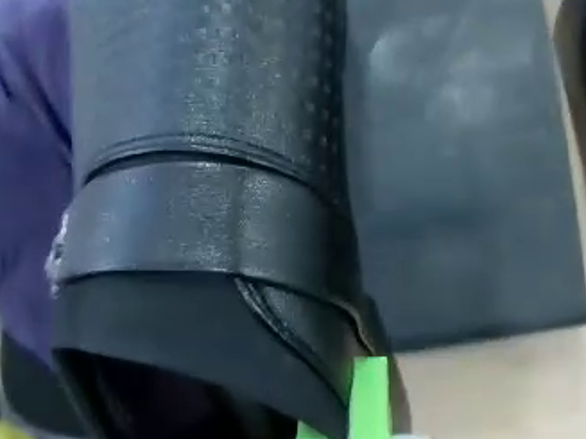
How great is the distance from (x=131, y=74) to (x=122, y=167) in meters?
0.019

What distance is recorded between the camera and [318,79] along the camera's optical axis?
13.2 centimetres

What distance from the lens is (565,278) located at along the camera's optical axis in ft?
1.086

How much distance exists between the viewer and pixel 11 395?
1019 mm

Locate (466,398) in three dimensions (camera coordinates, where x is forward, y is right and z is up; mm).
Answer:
(399, 111, -116)

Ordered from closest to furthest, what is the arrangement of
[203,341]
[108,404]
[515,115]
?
[203,341]
[108,404]
[515,115]

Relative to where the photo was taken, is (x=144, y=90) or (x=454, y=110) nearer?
(x=144, y=90)

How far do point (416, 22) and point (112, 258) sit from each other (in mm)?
265

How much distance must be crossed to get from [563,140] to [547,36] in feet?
0.186

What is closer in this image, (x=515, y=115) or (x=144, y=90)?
(x=144, y=90)

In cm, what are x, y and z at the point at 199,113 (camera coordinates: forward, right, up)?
(11.9, -1.7, 2.0)

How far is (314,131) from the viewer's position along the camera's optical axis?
0.423ft

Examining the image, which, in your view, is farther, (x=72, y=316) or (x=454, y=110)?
(x=454, y=110)

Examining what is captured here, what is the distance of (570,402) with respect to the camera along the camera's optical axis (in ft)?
1.254

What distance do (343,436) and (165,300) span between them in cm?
4.2

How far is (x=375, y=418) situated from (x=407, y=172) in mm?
237

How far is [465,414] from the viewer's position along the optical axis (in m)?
0.398

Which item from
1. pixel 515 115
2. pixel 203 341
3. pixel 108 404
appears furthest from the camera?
pixel 515 115

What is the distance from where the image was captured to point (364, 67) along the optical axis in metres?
0.341

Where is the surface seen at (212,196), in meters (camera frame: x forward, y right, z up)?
(0.115, -0.014, 0.004)

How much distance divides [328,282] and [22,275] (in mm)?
960

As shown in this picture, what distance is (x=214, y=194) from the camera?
11.5 cm

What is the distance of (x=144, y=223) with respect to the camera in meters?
0.114
